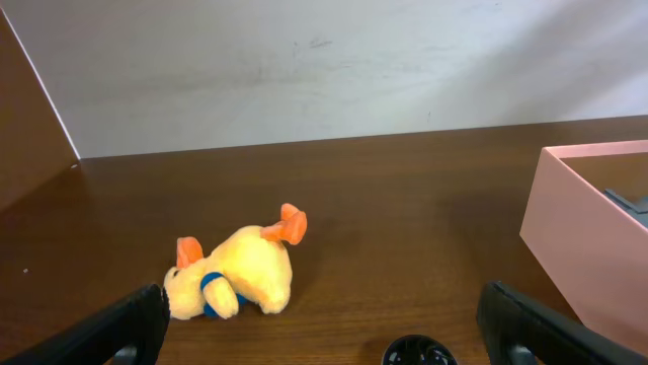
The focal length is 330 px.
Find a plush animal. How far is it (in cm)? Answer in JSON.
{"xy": [244, 274], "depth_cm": 28.7}
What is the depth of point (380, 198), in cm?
43.9
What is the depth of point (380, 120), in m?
0.604
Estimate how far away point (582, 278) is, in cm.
24.8
